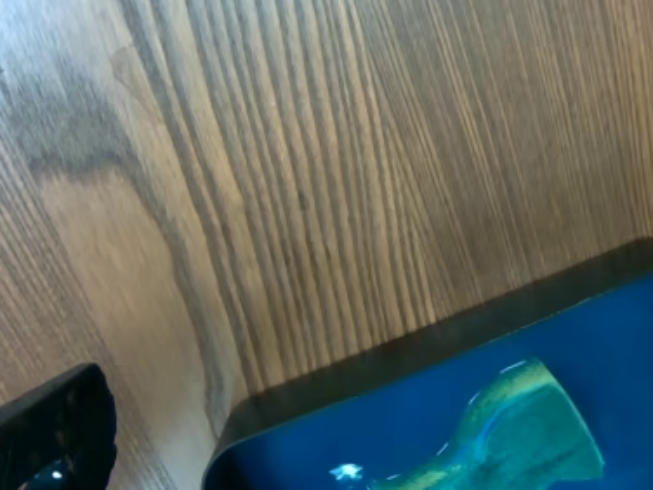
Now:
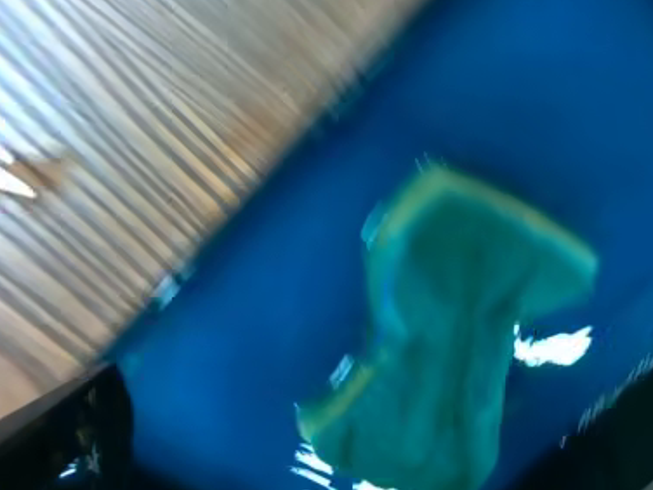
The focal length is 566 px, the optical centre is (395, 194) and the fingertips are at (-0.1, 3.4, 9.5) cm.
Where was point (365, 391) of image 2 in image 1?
[435, 487]
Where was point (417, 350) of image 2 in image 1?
[489, 474]
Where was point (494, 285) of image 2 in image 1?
[549, 451]
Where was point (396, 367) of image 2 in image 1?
[466, 478]
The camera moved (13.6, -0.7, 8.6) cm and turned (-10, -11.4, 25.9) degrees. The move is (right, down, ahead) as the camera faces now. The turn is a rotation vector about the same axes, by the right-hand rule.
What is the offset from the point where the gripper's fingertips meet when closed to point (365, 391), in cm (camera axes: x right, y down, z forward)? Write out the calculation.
Match in image 1: (435, 487)
Lens distortion: small
Corrected for the turn = (435, 487) rotated by (10, 11.4, -25.9) degrees = (644, 316)
Disparity in x = 644 − 365 = 279 px
Pixels from centre = 644 − 395 = 249 px
Depth = (focal length × move right − pixels from centre × move ahead) / disparity = (566 × 13.6 − 249 × 8.6) / 279 = (7697.6 − 2141.4) / 279 = 5556.2 / 279 = 19.9 cm
Right of the camera = (x − centre x) × depth / focal length = (365 − 395) × 19.9 / 566 = -1.1 cm
Down from the camera = (y − centre y) × depth / focal length = (391 − 194) × 19.9 / 566 = 6.9 cm
Offset = (right, down, depth) − fingertips = (-1.1, 6.9, 19.9) − (-0.1, 3.4, 9.5) = (-1.0, 3.5, 10.4) cm
Between the fingers? no
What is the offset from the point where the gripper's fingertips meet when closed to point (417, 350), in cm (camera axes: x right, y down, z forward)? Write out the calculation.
Match in image 1: (489, 474)
Lens distortion: small
Corrected for the turn = (489, 474) rotated by (10, 11.4, -25.9) degrees = (693, 285)
Disparity in x = 693 − 417 = 276 px
Pixels from centre = 693 − 395 = 298 px
Depth = (focal length × move right − pixels from centre × move ahead) / disparity = (566 × 13.6 − 298 × 8.6) / 276 = (7697.6 − 2562.8) / 276 = 5134.8 / 276 = 18.6 cm
Right of the camera = (x − centre x) × depth / focal length = (417 − 395) × 18.6 / 566 = 0.7 cm
Down from the camera = (y − centre y) × depth / focal length = (350 − 194) × 18.6 / 566 = 5.1 cm
Offset = (right, down, depth) − fingertips = (0.7, 5.1, 18.6) − (-0.1, 3.4, 9.5) = (0.8, 1.7, 9.1) cm
Between the fingers? no
